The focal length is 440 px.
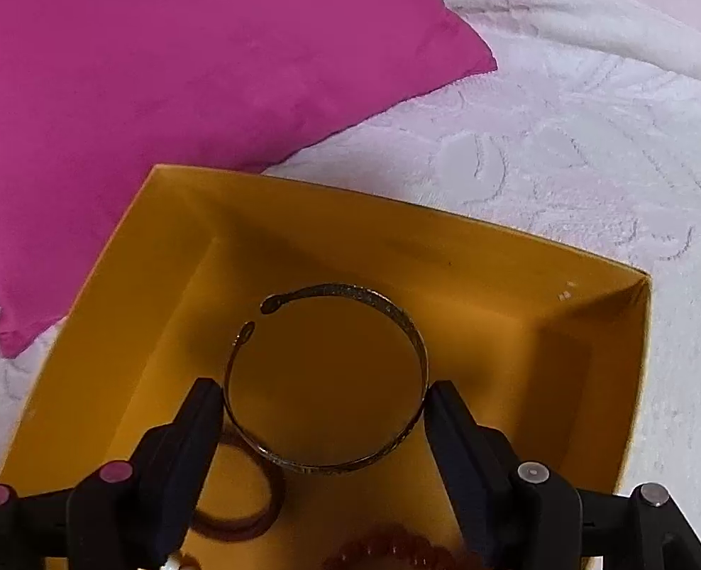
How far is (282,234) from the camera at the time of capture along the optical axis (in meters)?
0.19

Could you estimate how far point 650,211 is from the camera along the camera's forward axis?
0.656ft

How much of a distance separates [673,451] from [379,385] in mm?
139

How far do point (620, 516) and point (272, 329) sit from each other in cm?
15.9

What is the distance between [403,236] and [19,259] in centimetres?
18.8

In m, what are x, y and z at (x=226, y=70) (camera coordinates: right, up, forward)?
(-0.060, 0.105, 0.190)

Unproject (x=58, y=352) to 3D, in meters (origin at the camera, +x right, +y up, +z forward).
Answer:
(-0.116, -0.028, 0.145)

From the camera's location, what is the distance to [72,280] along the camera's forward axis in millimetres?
201

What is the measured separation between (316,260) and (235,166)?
6.8 centimetres

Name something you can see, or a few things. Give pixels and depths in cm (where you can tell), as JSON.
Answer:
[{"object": "magenta pillow", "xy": [126, 8], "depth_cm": 16.0}, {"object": "metal cuff bangle", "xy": [325, 377]}, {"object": "orange tray", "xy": [573, 297], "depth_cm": 14.2}]

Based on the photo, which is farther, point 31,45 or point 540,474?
point 31,45

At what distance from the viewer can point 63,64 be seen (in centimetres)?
15.3

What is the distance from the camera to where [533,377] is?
6.47 inches

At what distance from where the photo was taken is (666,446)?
0.14 m

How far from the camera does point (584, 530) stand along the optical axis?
6.7 centimetres

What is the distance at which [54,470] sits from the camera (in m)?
0.15

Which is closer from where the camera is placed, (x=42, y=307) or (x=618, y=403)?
(x=618, y=403)

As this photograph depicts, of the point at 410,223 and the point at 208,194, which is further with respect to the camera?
the point at 208,194
